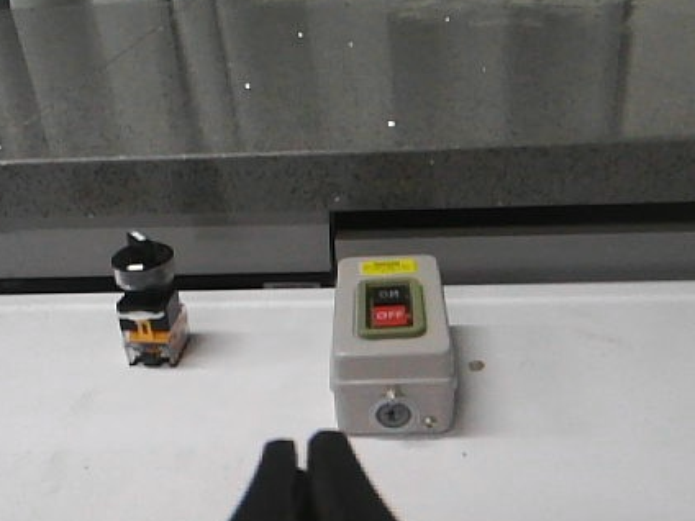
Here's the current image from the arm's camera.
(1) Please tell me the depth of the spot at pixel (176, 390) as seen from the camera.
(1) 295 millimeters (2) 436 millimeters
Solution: 2
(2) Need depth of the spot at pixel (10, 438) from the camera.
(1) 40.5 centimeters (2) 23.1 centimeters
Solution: 1
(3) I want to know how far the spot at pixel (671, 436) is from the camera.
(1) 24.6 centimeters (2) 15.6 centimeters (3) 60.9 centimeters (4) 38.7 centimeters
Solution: 4
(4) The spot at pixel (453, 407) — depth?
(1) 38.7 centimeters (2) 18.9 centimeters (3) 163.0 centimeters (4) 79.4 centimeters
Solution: 1
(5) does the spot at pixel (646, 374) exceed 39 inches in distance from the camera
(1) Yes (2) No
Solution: 2
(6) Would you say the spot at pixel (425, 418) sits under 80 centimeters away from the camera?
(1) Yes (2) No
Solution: 1
